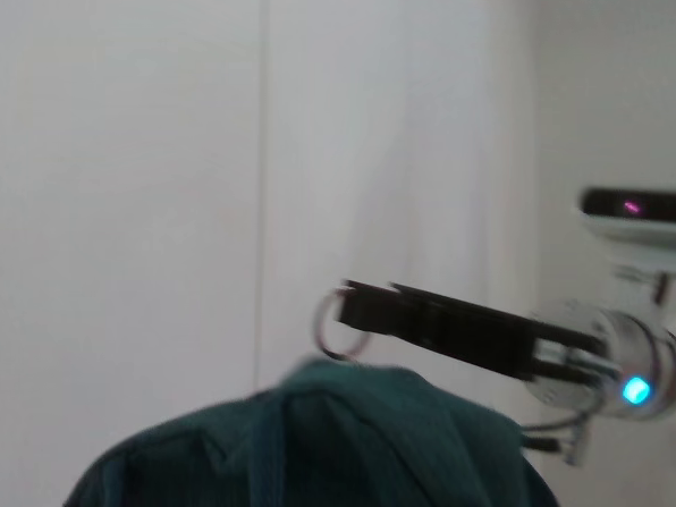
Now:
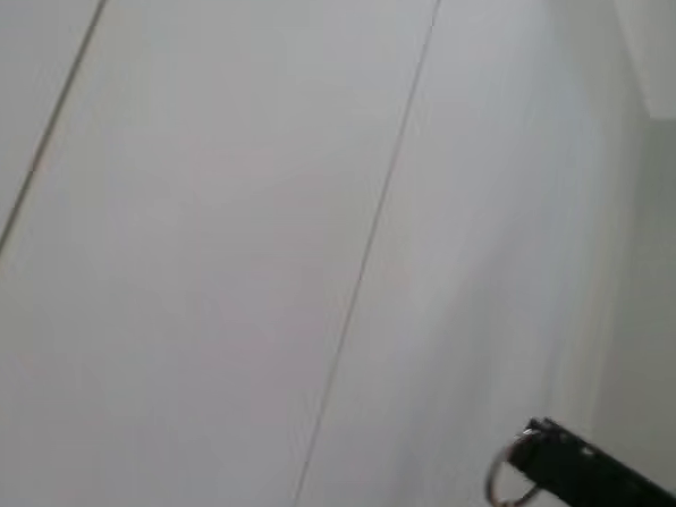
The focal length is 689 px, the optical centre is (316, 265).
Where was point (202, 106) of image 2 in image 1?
[38, 48]
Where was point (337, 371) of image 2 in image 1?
[261, 279]
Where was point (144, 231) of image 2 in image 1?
[14, 189]
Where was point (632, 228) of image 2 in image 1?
[535, 74]
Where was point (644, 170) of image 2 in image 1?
[535, 13]
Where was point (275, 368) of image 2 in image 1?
[195, 290]
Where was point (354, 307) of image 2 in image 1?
[262, 215]
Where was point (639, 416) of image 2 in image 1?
[575, 251]
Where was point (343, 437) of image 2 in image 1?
[284, 338]
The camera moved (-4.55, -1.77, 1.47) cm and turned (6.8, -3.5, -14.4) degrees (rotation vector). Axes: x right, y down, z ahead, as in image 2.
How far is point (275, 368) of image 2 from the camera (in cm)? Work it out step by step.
Same point in image 1: (195, 290)
Lens distortion: small
With the camera's turn undone = (195, 290) rotated by (-6.8, 3.5, 14.4) degrees = (224, 345)
Parallax in x = 224 - 275 = -51 px
Pixels from centre = 224 - 316 = -92 px
Depth = (focal length * move right - pixels from centre * move ahead) / parallax = (689 * (-4.55) - (-92) * 1.47) / (-51) = (-3134.95 - (-135.24)) / (-51) = -2999.71 / (-51) = 58.8 cm
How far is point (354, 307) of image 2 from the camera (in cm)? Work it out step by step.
Same point in image 1: (262, 215)
Lens distortion: small
With the camera's turn undone = (262, 215) rotated by (-6.8, 3.5, 14.4) degrees = (308, 290)
Parallax in x = 308 - 354 = -46 px
Pixels from centre = 308 - 316 = -8 px
Depth = (focal length * move right - pixels from centre * move ahead) / parallax = (689 * (-4.55) - (-8) * 1.47) / (-46) = (-3134.95 - (-11.76)) / (-46) = -3123.19 / (-46) = 67.9 cm
